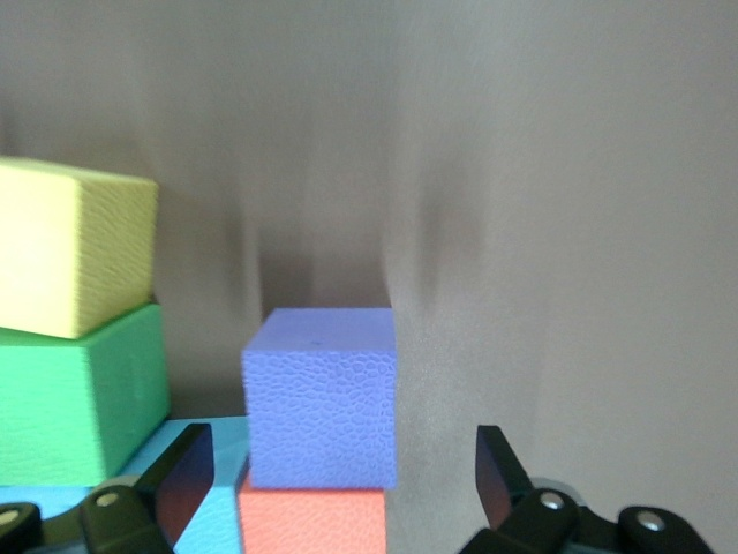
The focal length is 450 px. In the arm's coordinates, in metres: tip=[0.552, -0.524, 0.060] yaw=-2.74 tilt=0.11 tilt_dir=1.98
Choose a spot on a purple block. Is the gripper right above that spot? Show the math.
Purple block: at (321, 398)
Where the gripper would land: (344, 448)
Gap right in the picture ≈ -0.008 m
Gap up in the picture ≈ 0.020 m
Picture right, in the arm's axes = (cos(yaw), sin(yaw)) = (cos(-2.74), sin(-2.74)) = (-0.920, -0.391)
Picture up, in the arm's axes = (-sin(yaw), cos(yaw)) = (0.391, -0.920)
Move = gap right · picture right + gap up · picture up = -0.008 · (-0.920, -0.391) + 0.020 · (0.391, -0.920) = (0.015, -0.015) m
New position = tip + move = (0.552, -0.524) + (0.015, -0.015) = (0.567, -0.539) m
Distance to move = √(0.015² + (-0.015)²) = 0.021 m
Lined up (within 0.02 m)? 0.021 ≥ 0.02, so no
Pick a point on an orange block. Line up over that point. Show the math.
Orange block: at (311, 522)
Where the gripper would land: (344, 448)
Gap right in the picture ≈ -0.014 m
Gap up in the picture ≈ -0.032 m
Picture right, in the arm's axes = (cos(yaw), sin(yaw)) = (cos(-2.74), sin(-2.74)) = (-0.920, -0.391)
Picture up, in the arm's axes = (-sin(yaw), cos(yaw)) = (0.391, -0.920)
Move = gap right · picture right + gap up · picture up = -0.014 · (-0.920, -0.391) + (-0.032) · (0.391, -0.920) = (0.000, 0.035) m
New position = tip + move = (0.552, -0.524) + (0.000, 0.035) = (0.552, -0.489) m
Distance to move = √(0.000² + 0.035²) = 0.035 m
Lined up to begin with (within 0.02 m)? 0.035 ≥ 0.02, so no
